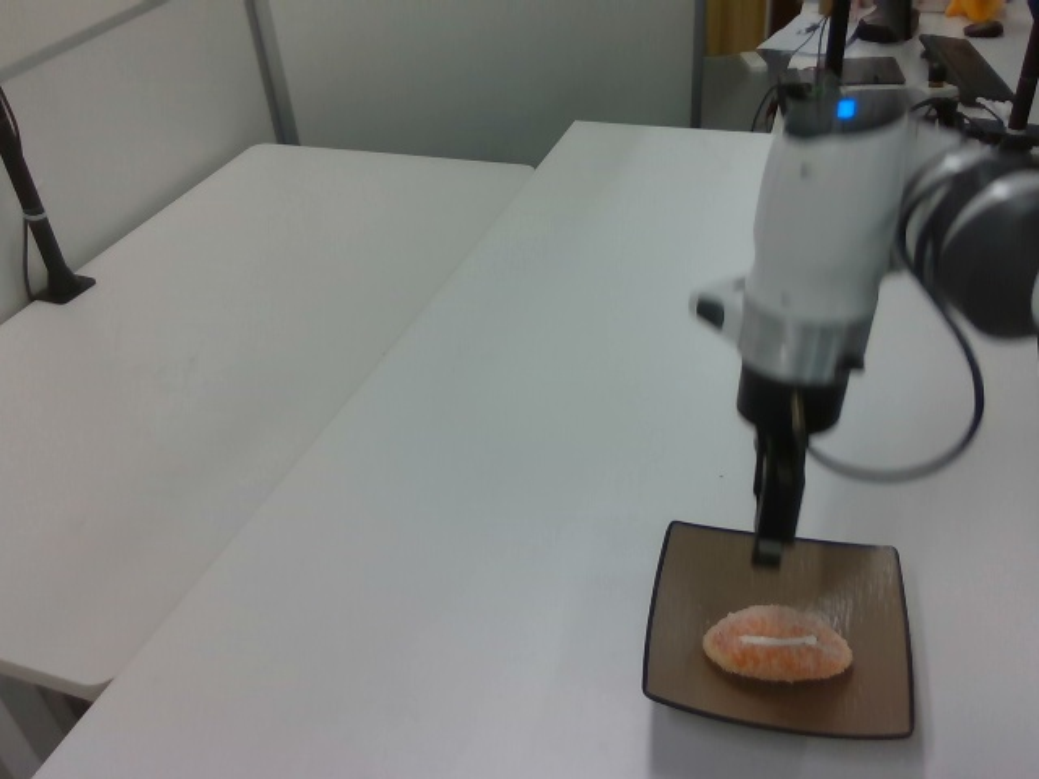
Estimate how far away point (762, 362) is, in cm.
67.5
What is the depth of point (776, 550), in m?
0.734
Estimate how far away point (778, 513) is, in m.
0.697
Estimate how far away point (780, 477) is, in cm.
69.0
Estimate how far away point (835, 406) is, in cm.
69.5
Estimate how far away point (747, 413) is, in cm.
71.3
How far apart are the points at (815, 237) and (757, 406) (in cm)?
14.2
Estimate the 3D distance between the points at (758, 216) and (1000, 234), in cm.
14.4
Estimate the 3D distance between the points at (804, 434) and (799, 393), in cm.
3.0
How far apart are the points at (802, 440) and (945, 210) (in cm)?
18.5
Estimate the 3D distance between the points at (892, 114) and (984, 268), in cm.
10.5
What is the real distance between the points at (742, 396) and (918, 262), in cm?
15.3
